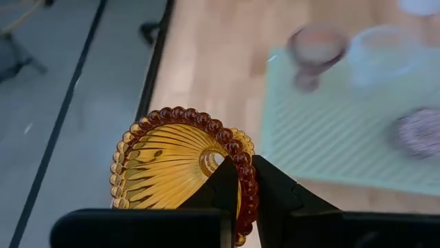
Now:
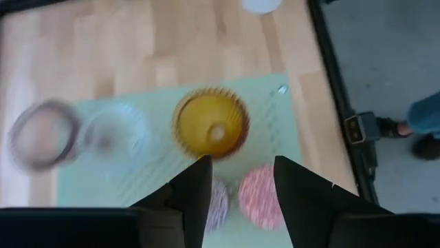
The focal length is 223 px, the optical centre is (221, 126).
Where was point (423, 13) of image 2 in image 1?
out of view
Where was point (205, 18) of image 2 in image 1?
[361, 14]
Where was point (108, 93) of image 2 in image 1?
[264, 61]
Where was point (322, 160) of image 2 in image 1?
out of view
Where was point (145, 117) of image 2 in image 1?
[346, 67]
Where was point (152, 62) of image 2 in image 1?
hidden
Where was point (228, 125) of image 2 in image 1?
out of view
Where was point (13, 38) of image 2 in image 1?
[185, 9]
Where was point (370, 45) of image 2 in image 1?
out of view
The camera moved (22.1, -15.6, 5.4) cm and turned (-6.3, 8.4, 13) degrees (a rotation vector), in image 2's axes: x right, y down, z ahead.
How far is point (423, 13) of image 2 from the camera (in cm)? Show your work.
In image 1: out of view, so can't triangulate
Depth: about 133.8 cm
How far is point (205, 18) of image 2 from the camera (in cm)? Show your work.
In image 1: (361, 14)
Lens distortion: small
Corrected for the turn = (361, 14) rotated by (6.3, -8.4, -13) degrees = (297, -35)
Shift in x = 297 - 205 = 92 px
Pixels from centre = 297 - 221 = 76 px
Depth = (focal length * move right - pixels from centre * move ahead) / shift = (223 * 22.1 - 76 * 5.4) / 92 = (4928.3 - 410.4) / 92 = 4517.9 / 92 = 49.1 cm
